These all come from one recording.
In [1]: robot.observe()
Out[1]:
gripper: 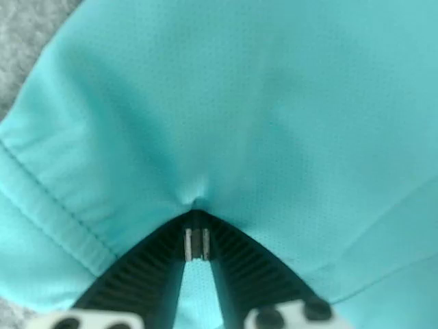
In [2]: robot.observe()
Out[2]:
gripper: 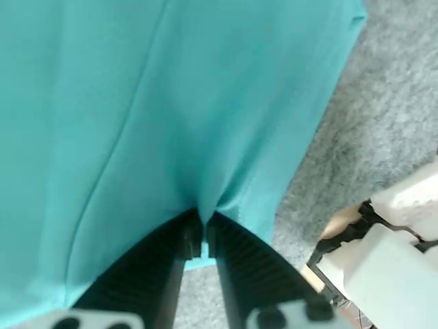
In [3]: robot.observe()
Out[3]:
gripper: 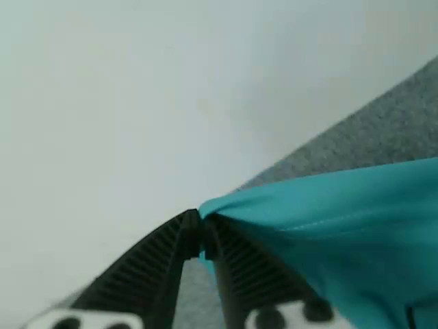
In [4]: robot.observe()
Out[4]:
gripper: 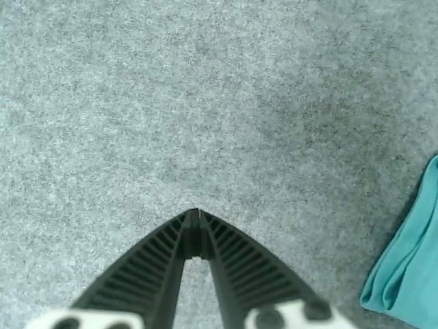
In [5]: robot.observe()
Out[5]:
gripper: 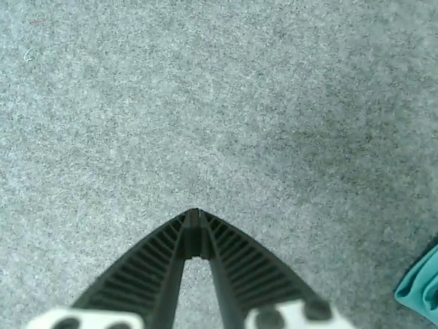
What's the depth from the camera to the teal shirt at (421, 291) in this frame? approximately 25.4 cm
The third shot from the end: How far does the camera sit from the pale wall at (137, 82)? approximately 33.7 cm
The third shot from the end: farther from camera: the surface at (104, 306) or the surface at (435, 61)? the surface at (435, 61)
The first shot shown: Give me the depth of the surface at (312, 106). approximately 11.8 cm
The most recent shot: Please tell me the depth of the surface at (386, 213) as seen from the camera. approximately 25.6 cm
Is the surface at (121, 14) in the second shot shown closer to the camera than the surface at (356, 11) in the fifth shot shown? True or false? true
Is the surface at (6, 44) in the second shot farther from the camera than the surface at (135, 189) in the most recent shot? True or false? false
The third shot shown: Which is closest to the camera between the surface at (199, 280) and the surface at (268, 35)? the surface at (268, 35)
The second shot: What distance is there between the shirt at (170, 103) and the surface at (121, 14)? approximately 2.7 cm
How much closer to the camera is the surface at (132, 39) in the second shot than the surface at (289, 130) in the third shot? 36.4 cm
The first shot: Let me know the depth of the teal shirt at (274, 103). approximately 11.7 cm
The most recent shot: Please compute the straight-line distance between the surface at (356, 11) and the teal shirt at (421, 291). approximately 23.6 cm
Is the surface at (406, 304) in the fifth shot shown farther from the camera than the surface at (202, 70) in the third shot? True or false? false
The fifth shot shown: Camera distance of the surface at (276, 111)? approximately 25.8 cm
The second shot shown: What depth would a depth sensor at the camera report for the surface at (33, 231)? approximately 9.2 cm
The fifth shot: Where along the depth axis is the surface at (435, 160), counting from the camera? approximately 25.4 cm
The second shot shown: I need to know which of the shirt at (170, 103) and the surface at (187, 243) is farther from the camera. the surface at (187, 243)
